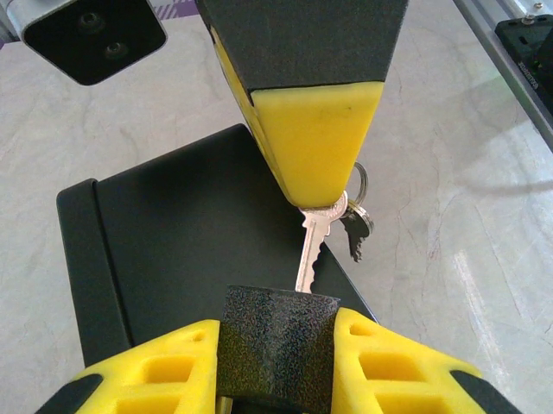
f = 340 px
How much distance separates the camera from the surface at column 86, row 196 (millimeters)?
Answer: 134mm
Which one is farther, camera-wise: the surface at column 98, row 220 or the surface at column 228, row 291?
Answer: The surface at column 98, row 220
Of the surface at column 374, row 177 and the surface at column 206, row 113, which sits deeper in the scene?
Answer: The surface at column 206, row 113
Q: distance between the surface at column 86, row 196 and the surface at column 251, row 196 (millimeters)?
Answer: 66mm
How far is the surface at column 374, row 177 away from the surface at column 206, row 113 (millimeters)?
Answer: 216mm
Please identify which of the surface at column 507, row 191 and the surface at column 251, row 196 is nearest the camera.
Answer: The surface at column 251, row 196
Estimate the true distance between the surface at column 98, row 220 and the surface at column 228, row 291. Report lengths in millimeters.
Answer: 71mm
